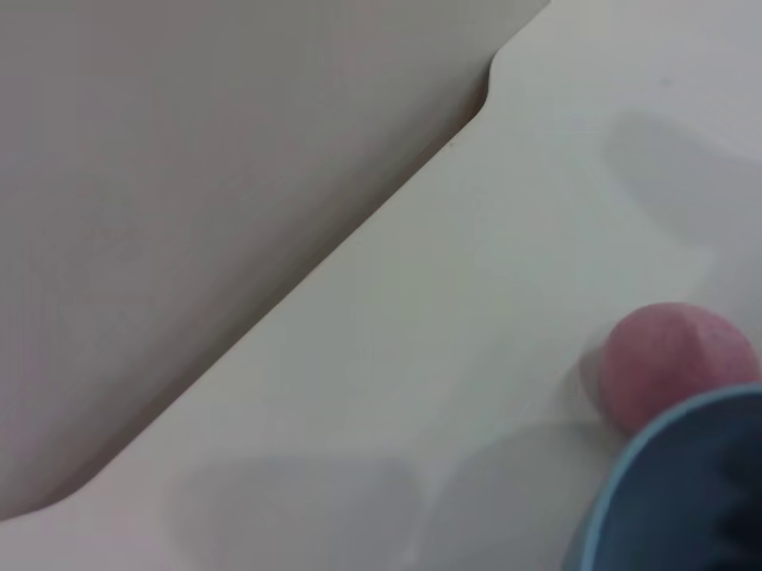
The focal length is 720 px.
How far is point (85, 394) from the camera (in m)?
0.337
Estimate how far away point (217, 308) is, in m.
0.380
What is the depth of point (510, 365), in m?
0.340
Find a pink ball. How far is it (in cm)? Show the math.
Location: (673, 364)
Endpoints: (586, 392), (738, 328)
Size in pixels = √((738 − 586)² + (392 − 328)²) = 165 px
Real size ≈ 6.8 cm
Depth = focal length × real size / size in pixels = 720 × 6.8 / 165 = 29.7 cm
